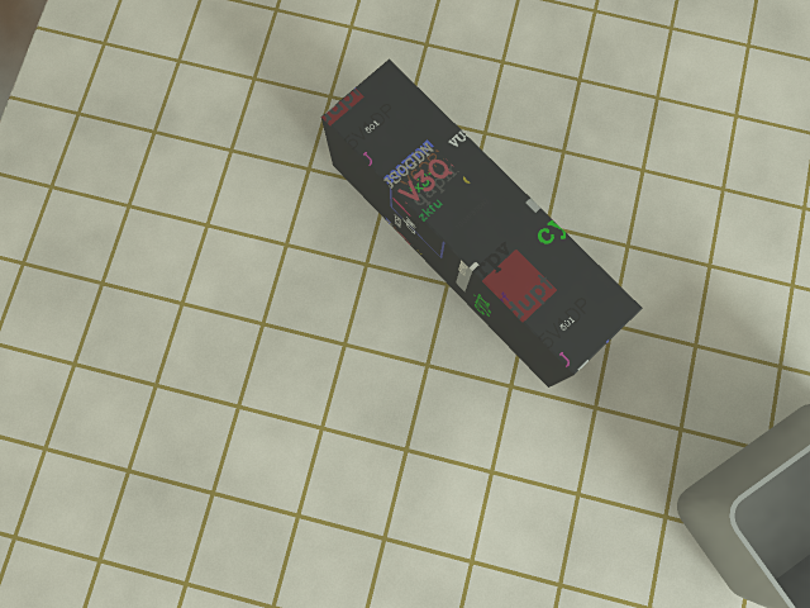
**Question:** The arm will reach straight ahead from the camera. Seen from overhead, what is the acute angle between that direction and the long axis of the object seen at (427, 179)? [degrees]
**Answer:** Approx. 43°

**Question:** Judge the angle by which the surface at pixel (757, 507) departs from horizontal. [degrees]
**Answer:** Approx. 0°

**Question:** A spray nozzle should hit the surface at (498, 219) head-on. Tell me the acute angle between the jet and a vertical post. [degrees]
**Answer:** Approx. 0°

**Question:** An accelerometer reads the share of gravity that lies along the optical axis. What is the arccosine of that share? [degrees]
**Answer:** Approx. 12°

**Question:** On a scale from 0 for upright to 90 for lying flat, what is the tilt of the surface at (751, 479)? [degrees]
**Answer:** Approx. 1°

